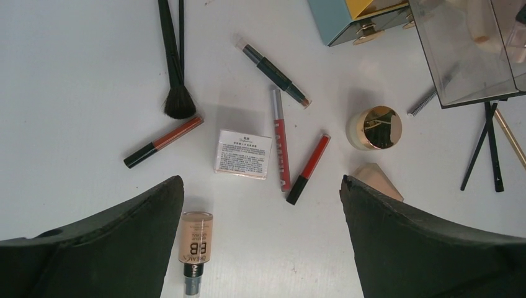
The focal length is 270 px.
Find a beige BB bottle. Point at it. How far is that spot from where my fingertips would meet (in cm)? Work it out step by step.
Where the fingertips would meet: pixel (261, 182), depth: about 14.9 cm
Beige BB bottle: pixel (196, 220), depth: about 30.1 cm
Ahead = object depth - fingertip depth = 30.1 - 14.9 = 15.2 cm
Right of the fingertips: about -7.5 cm
Down from the fingertips: about 6.2 cm
Straight-line distance = sqrt(ahead^2 + right^2 + down^2) = sqrt(15.2^2 + (-7.5)^2 + 6.2^2) = 18.0 cm
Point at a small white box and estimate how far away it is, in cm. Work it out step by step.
Location: (244, 149)
Edge pixels: (217, 150), (269, 158)
Apparent span = sqrt((269 - 217)^2 + (158 - 150)^2) = 53 px
Actual span: about 5.7 cm
Distance = focal length * actual span / apparent span = 270 * 5.7 / 53 = 29.0 cm
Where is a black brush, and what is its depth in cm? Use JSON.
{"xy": [180, 107], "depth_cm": 31.6}
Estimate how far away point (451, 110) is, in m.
0.41
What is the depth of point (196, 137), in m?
0.34
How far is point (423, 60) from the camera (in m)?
0.40
